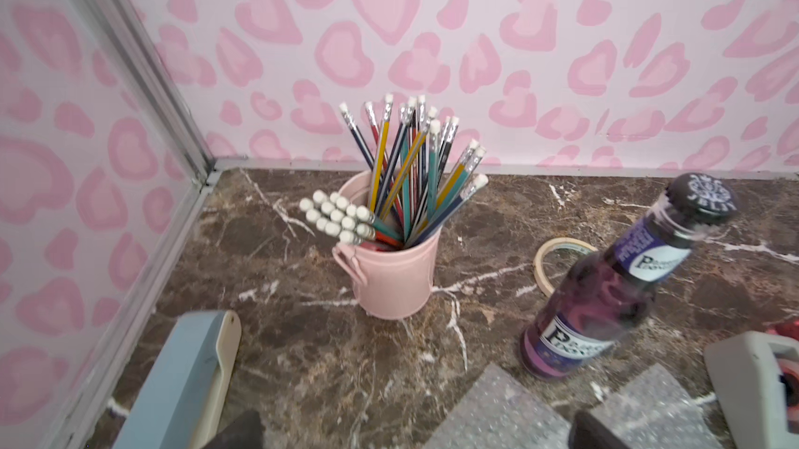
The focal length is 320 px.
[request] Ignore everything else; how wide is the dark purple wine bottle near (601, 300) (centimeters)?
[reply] 4.1 cm
